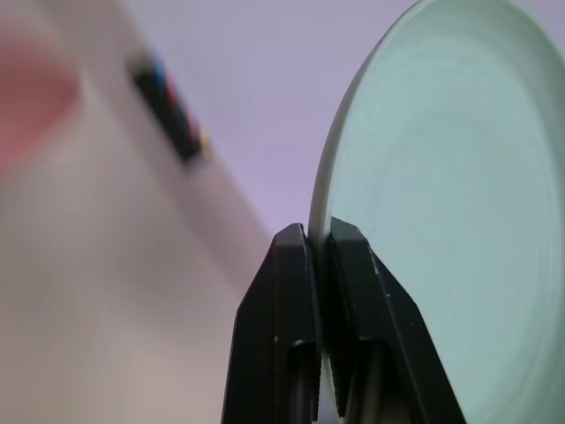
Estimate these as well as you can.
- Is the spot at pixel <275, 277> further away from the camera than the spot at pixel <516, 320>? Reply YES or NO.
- NO.
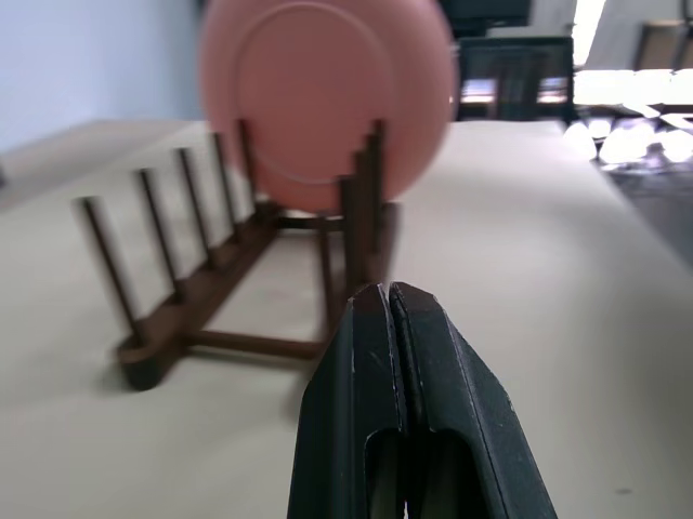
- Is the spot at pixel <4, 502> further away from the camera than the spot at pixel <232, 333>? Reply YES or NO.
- NO.
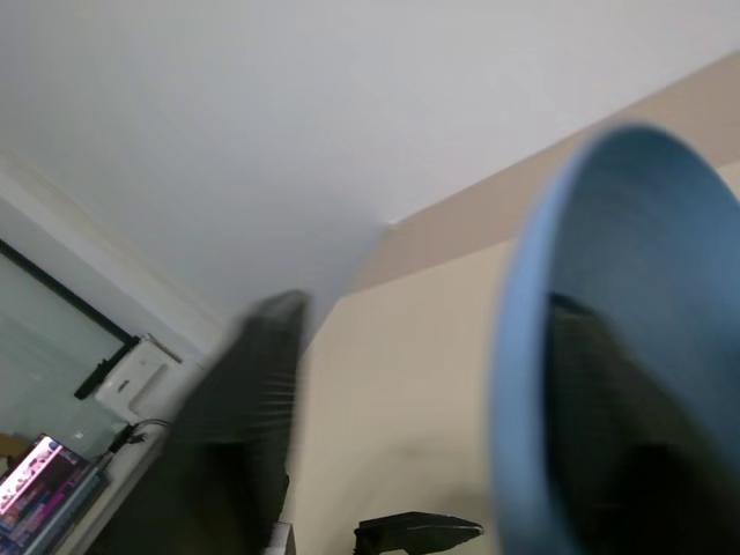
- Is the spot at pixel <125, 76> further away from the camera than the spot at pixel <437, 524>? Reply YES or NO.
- YES.
